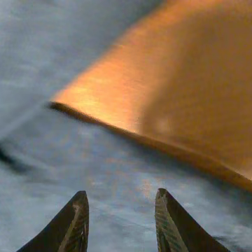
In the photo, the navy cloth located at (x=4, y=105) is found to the left of the gripper.
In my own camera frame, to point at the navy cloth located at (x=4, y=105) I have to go up.
